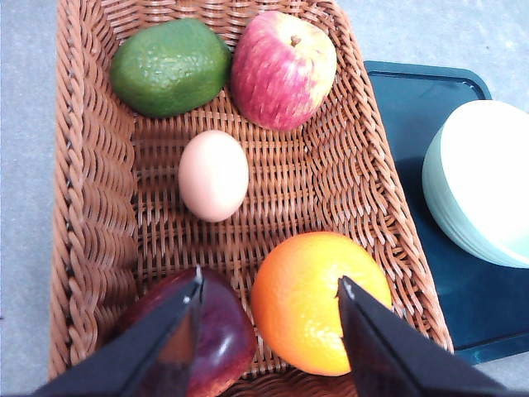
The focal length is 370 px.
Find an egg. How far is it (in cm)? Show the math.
Location: (213, 176)
Edges: (213, 130), (213, 222)
Apparent size = 222 − 130 = 92 px
True size ≈ 5.7 cm
Depth = focal length × true size ÷ apparent size = 370 × 5.7 ÷ 92 = 22.9 cm
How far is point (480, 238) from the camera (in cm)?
26.2
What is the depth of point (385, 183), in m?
0.244
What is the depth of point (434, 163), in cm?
28.3
